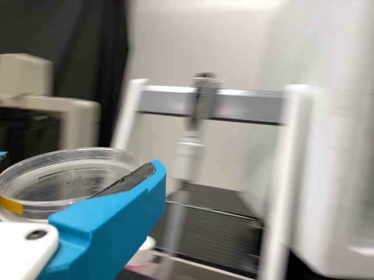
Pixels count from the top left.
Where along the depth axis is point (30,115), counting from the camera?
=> ~45.3 cm
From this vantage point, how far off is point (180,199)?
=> ~39.5 cm
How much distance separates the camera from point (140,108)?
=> ~46.2 cm
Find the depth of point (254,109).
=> ~38.7 cm
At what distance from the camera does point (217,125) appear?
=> ~104.2 cm
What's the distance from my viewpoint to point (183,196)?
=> ~39.6 cm
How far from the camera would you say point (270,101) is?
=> ~38.0 cm
